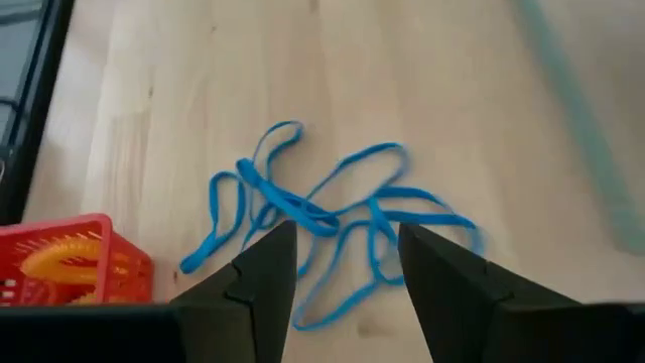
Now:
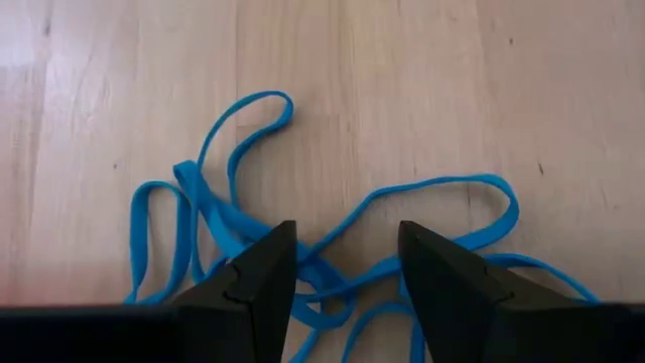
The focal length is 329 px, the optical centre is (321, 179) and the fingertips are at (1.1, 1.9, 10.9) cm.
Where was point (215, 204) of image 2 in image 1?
[260, 181]
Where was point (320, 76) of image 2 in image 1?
[315, 114]
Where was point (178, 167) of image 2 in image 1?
[239, 162]
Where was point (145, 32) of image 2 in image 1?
[214, 92]
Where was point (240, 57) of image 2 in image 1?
[271, 106]
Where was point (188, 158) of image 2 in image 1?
[245, 156]
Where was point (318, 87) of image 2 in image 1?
[314, 121]
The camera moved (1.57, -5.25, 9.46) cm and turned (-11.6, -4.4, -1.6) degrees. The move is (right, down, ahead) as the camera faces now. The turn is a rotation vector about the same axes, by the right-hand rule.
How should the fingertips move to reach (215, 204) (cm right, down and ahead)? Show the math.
Match in image 1: (260, 181)
Lens distortion: small
Corrected for the turn = (260, 181) rotated by (11.6, 4.4, 1.6) degrees = (286, 113)
Shift in y = 113 - 204 = -91 px
Pixels from centre = 113 - 179 = -66 px
Depth = (focal length · move down - pixels from centre · move ahead) / shift = (329 · (-5.25) - (-66) · 9.46) / (-91) = (-1727.25 - (-624.36)) / (-91) = -1102.89 / (-91) = 12.1 cm
Right of the camera = (x - centre x) · depth / focal length = (215 - 321) · 12.1 / 329 = -3.9 cm
Down from the camera = (y - centre y) · depth / focal length = (204 - 179) · 12.1 / 329 = 0.9 cm
From the fingertips = (right, down, depth) - fingertips = (-3.9, 0.9, 12.1) - (1.1, 1.9, 10.9) = (-5.0, -1.0, 1.2) cm
Would closing now pinch that exact spot? no
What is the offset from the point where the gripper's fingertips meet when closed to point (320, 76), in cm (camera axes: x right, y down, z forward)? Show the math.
Match in image 1: (315, 114)
Lens distortion: small
Corrected for the turn = (315, 114) rotated by (11.6, 4.4, 1.6) degrees = (344, 41)
Shift in y = 41 - 76 = -35 px
Pixels from centre = 41 - 179 = -138 px
Depth = (focal length · move down - pixels from centre · move ahead) / shift = (329 · (-5.25) - (-138) · 9.46) / (-35) = (-1727.25 - (-1305.48)) / (-35) = -421.77 / (-35) = 12.1 cm
Right of the camera = (x - centre x) · depth / focal length = (320 - 321) · 12.1 / 329 = 0.0 cm
Down from the camera = (y - centre y) · depth / focal length = (76 - 179) · 12.1 / 329 = -3.8 cm
From the fingertips = (right, down, depth) - fingertips = (0.0, -3.8, 12.1) - (1.1, 1.9, 10.9) = (-1.1, -5.7, 1.2) cm
Would closing now pinch that exact spot? no
